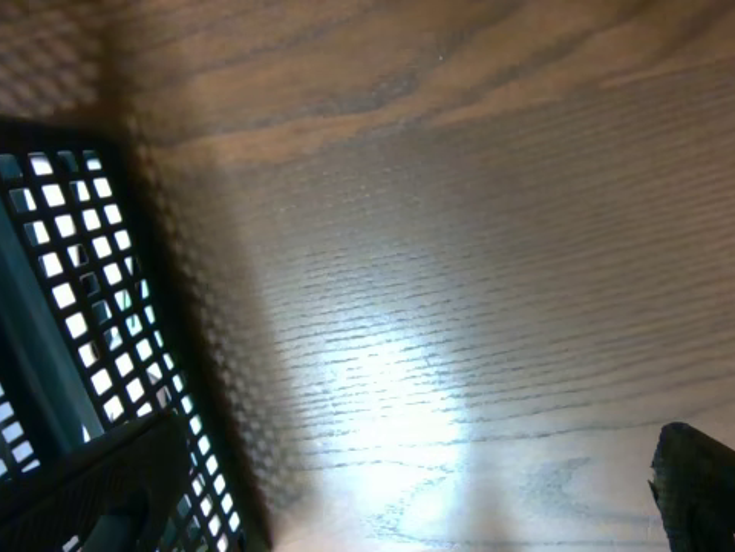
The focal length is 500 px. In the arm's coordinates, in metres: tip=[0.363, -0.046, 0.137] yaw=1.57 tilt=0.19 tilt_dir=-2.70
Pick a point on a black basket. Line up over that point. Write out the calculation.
Black basket: at (51, 244)
Where the gripper would land: (443, 268)
Error right in the picture ≈ -0.146 m
Error up in the picture ≈ 0.021 m
Picture right, in the arm's axes = (cos(yaw), sin(yaw)) = (cos(1.57), sin(1.57)) = (0.001, 1.000)
Picture up, in the arm's axes = (-sin(yaw), cos(yaw)) = (-1.000, 0.001)
Move = error right × picture right + error up × picture up = -0.146 × (0.001, 1.000) + 0.021 × (-1.000, 0.001) = (-0.021, -0.146) m
Goal = tip + move = (0.363, -0.046) + (-0.021, -0.146) = (0.342, -0.192) m
Distance to move = √((-0.021)² + (-0.146)²) = 0.148 m
Lined up before the move (within 0.02 m)? 0.148 ≥ 0.02, so no
